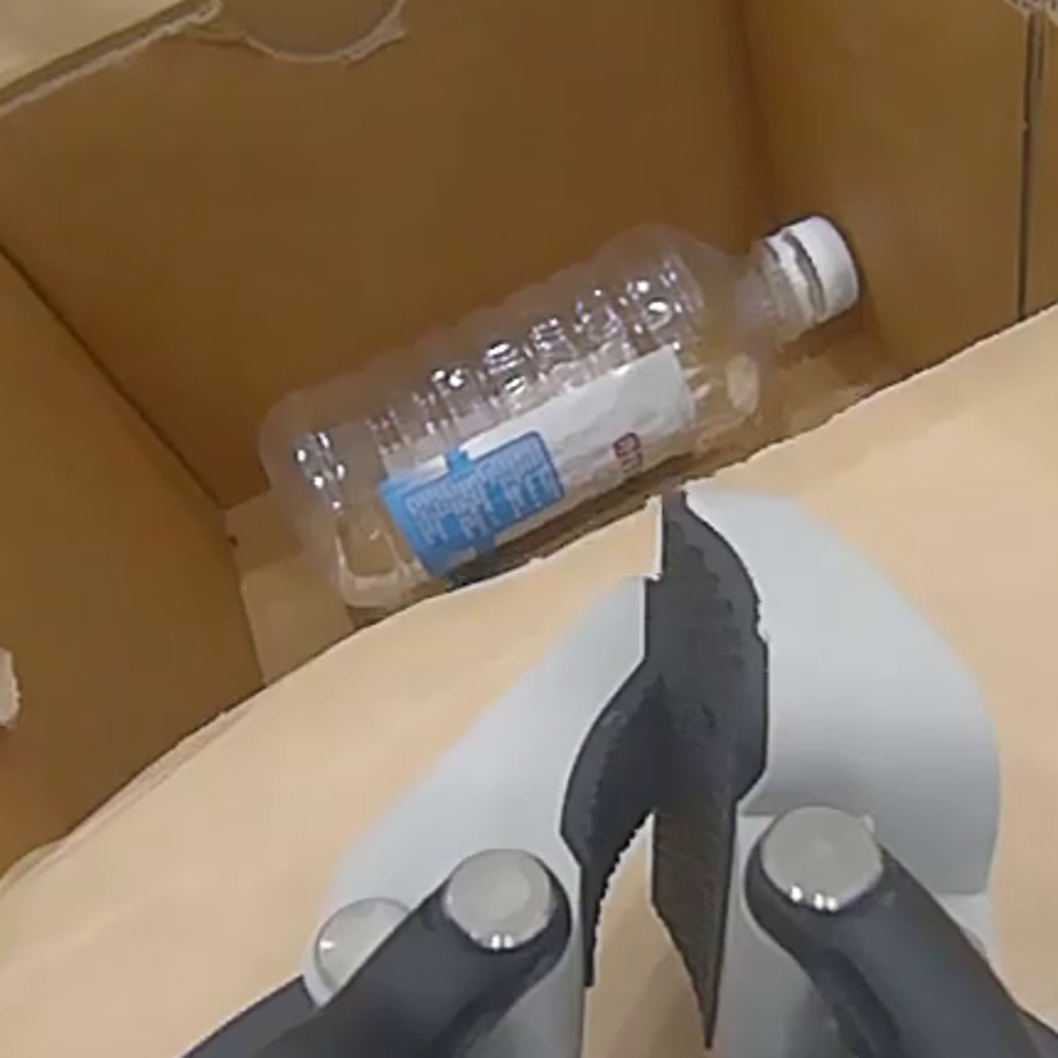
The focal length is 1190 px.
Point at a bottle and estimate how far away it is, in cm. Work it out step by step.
Position in the image: (616, 365)
Endpoints: (522, 291), (618, 483)
Apparent size = √((618 − 522)² + (483 − 291)²) = 215 px
Physical size ≈ 6.1 cm
Depth = focal length × physical size / apparent size = 1190 × 6.1 / 215 = 33.8 cm
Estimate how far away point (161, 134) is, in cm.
31.3
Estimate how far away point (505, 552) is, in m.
0.366
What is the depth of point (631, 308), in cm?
34.1
